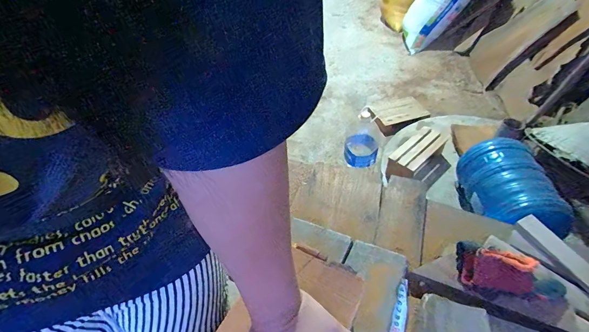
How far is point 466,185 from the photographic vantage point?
1314 mm

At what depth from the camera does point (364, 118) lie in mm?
1316

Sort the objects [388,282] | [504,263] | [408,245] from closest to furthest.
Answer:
1. [504,263]
2. [388,282]
3. [408,245]

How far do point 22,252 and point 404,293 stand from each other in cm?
44.7

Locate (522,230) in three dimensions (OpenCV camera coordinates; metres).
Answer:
(0.404, 0.113, 0.537)

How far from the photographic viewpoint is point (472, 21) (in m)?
2.070

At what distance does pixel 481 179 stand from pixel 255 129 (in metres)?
1.262

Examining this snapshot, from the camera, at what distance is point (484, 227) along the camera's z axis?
0.565 m

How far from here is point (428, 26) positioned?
2.463 meters

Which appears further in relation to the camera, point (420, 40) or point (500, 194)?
point (420, 40)

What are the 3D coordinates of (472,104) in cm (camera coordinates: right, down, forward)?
(117.2, -40.5, 200.4)

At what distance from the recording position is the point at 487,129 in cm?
162.4

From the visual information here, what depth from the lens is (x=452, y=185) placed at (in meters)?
1.401

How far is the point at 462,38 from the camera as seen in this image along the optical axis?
2246mm

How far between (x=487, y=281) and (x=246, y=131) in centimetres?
42.1

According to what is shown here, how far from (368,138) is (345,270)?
3.771 feet

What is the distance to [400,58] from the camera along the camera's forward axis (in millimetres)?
2557

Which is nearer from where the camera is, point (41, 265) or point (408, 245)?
point (41, 265)

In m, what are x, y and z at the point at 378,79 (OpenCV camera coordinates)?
(0.679, -0.701, 2.455)

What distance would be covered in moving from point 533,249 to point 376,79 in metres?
2.124

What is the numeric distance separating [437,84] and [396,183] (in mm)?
1825

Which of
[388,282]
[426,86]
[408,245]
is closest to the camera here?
[388,282]

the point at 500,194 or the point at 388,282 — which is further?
the point at 500,194
